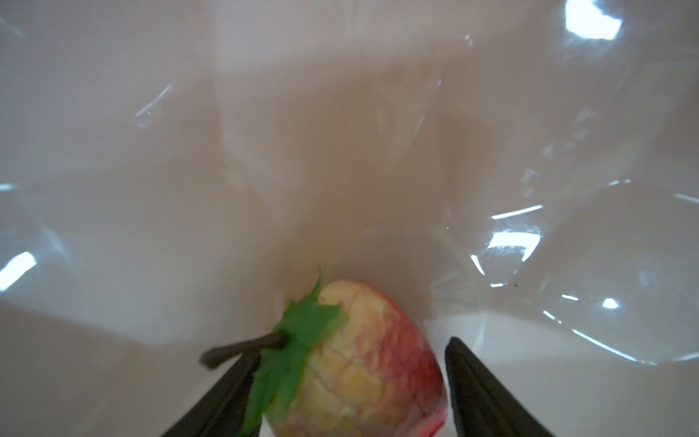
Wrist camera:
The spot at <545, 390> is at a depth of 4.2in.
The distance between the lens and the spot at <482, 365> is 2.8in.
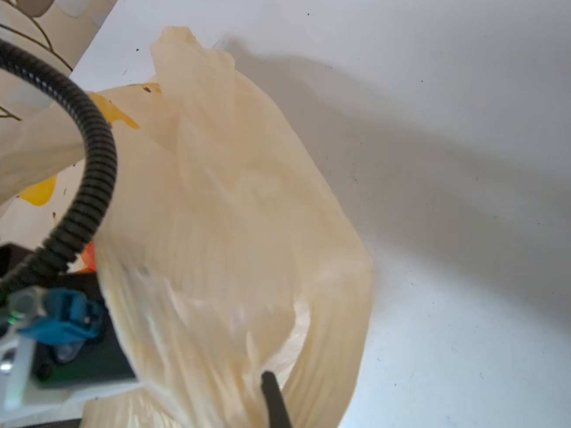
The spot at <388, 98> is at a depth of 12.2in.
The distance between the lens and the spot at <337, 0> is 14.5in.
